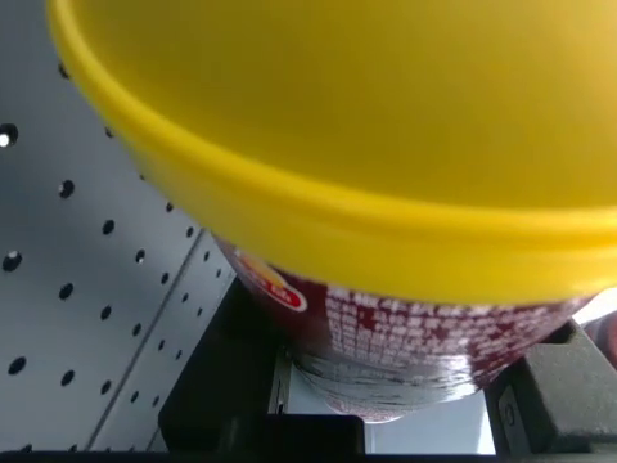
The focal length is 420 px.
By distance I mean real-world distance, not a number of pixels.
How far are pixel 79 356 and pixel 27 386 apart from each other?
1.9 centimetres

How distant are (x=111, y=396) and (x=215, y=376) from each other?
0.132 metres

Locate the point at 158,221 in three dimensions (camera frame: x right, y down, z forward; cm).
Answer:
(-6.1, -0.4, 17.8)

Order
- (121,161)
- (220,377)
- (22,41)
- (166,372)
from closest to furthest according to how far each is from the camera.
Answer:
1. (220,377)
2. (22,41)
3. (121,161)
4. (166,372)

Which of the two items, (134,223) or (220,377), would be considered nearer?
(220,377)

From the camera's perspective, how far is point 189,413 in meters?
0.070

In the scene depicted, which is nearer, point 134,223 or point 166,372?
point 134,223

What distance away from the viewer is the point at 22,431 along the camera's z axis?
0.467 ft

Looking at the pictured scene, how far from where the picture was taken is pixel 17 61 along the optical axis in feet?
0.357

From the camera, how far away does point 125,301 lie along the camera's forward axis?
0.566 feet

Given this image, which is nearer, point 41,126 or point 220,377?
point 220,377

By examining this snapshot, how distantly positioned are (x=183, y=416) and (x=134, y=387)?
145 mm

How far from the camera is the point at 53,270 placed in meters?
0.135

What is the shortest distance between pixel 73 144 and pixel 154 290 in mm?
78

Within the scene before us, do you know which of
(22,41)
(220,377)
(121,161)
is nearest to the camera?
(220,377)

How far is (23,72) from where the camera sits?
0.364ft

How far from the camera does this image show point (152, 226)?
176 mm

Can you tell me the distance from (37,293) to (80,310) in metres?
0.020

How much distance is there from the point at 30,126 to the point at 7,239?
3.0cm

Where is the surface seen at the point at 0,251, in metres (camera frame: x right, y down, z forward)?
(-0.080, 0.005, 0.117)

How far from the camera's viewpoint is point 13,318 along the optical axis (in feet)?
0.418

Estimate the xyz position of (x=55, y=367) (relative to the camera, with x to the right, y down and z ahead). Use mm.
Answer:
(-84, 46, 148)

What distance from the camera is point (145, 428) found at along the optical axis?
0.708 ft
